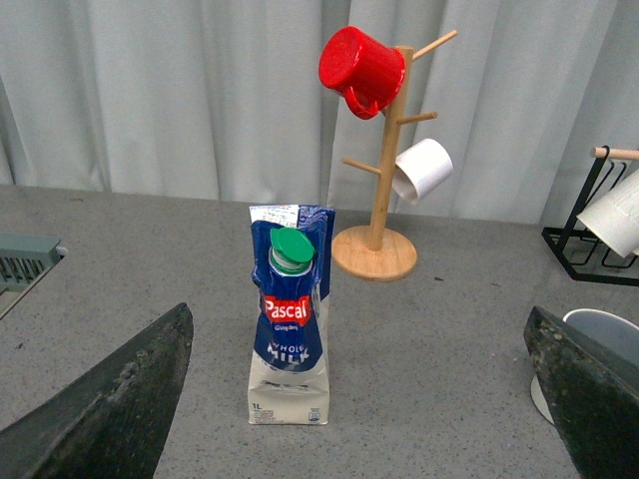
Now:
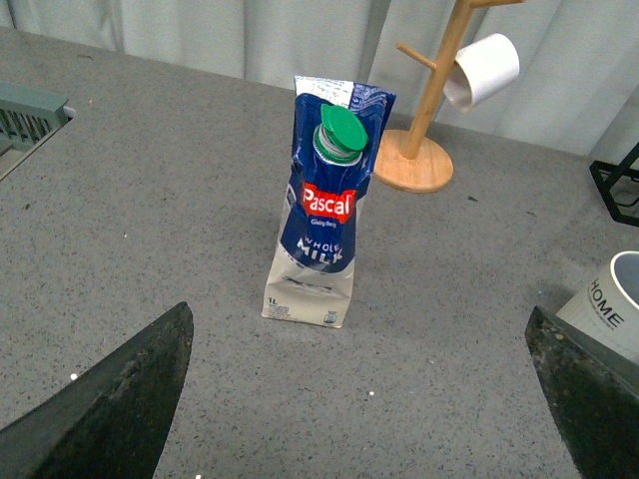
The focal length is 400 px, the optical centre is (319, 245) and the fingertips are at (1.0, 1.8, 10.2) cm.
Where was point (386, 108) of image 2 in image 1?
[328, 222]
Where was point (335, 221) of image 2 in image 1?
[296, 325]
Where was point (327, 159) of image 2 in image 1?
[282, 272]
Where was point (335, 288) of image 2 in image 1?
[312, 385]
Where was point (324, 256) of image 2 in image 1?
[292, 357]
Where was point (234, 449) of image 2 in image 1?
out of view
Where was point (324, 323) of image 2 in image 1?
[310, 422]
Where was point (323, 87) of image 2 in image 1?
[273, 212]
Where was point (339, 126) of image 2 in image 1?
[287, 244]
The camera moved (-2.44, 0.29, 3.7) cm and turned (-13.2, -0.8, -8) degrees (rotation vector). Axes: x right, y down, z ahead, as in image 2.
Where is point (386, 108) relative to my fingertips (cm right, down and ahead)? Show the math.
Match in image 1: (328, 222)
Lens distortion: small
Without the rotation = (328, 222) rotated by (13.2, 0.8, 8) degrees = (344, 129)
Disparity in x = 344 − 386 = -42 px
Pixels from centre = 344 − 319 = 25 px
Depth = (focal length × move right − pixels from centre × move ahead) ÷ disparity = (400 × (-2.44) − 25 × 3.7) ÷ (-42) = (-976 − 92.5) ÷ (-42) = -1068.5 ÷ (-42) = 25.4 cm
Right of the camera = (x − centre x) × depth ÷ focal length = (386 − 319) × 25.4 ÷ 400 = 4.3 cm
Down from the camera = (y − centre y) × depth ÷ focal length = (108 − 245) × 25.4 ÷ 400 = -8.7 cm
From the fingertips = (right, down, depth) − fingertips = (4.3, -8.7, 25.4) − (1.0, 1.8, 10.2) = (3.3, -10.5, 15.2) cm
Between the fingers? no
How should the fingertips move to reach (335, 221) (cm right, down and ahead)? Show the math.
Match in image 1: (296, 325)
Lens distortion: small
Without the rotation = (296, 325) rotated by (13.2, 0.8, 8) degrees = (298, 229)
Disparity in x = 298 − 335 = -37 px
Pixels from centre = 298 − 319 = -21 px
Depth = (focal length × move right − pixels from centre × move ahead) ÷ disparity = (400 × (-2.44) − (-21) × 3.7) ÷ (-37) = (-976 − (-77.7)) ÷ (-37) = -898.3 ÷ (-37) = 24.3 cm
Right of the camera = (x − centre x) × depth ÷ focal length = (335 − 319) × 24.3 ÷ 400 = 1.0 cm
Down from the camera = (y − centre y) × depth ÷ focal length = (221 − 245) × 24.3 ÷ 400 = -1.5 cm
From the fingertips = (right, down, depth) − fingertips = (1.0, -1.5, 24.3) − (1.0, 1.8, 10.2) = (0.0, -3.3, 14.1) cm
Between the fingers? no
